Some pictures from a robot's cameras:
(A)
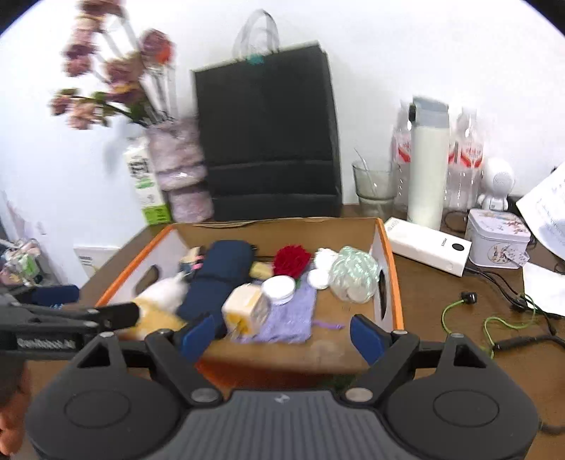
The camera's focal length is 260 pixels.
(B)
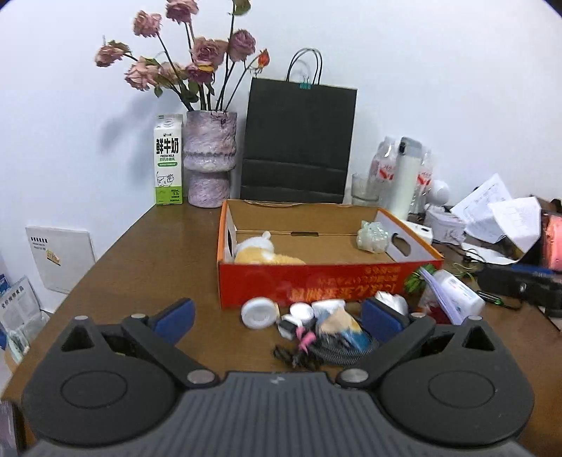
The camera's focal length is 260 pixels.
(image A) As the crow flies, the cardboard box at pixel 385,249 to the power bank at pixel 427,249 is 10.8cm.
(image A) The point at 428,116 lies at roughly 29.5cm from the camera.
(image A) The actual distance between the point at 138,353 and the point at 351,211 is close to 49.8cm.
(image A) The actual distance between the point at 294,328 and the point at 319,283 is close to 7.6cm.
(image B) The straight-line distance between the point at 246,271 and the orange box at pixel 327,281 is 10.0cm.
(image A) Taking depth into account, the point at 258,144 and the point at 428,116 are 28.6cm apart.
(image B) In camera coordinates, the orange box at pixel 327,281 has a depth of 32.0cm.
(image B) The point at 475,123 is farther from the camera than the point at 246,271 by 34.1cm.
